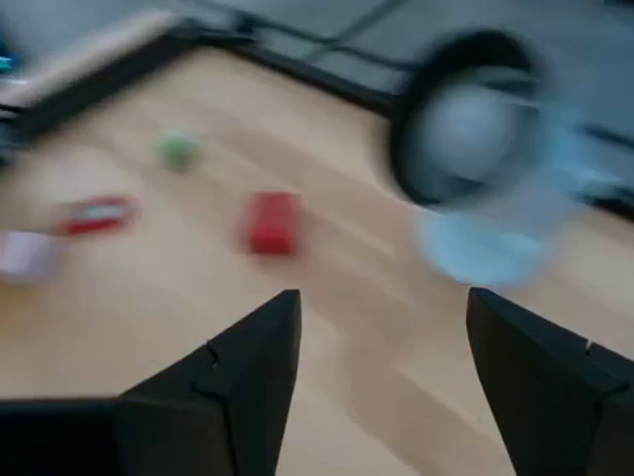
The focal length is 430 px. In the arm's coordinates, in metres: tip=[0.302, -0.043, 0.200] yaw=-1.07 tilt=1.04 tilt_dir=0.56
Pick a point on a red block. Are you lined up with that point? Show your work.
Red block: pixel (274, 221)
Where the gripper would land if lowered straight down: below the image
Error right in the image: about -0.097 m
Error up in the image: about 0.201 m
Image right, in the arm's axes = (cos(yaw), sin(yaw)) = (cos(-1.07), sin(-1.07)) = (0.480, -0.877)
Image up, in the arm's axes = (-sin(yaw), cos(yaw)) = (0.877, 0.480)
Move = error right * image right + error up * image up = -0.097 * (0.480, -0.877) + 0.201 * (0.877, 0.480) = (0.130, 0.182) m
Goal = tip + move = (0.302, -0.043) + (0.130, 0.182) = (0.432, 0.139) m
Distance to move = sqrt(0.130^2 + 0.182^2) = 0.224 m
Lined up (within 0.02 m)? 0.224 >= 0.02, so no
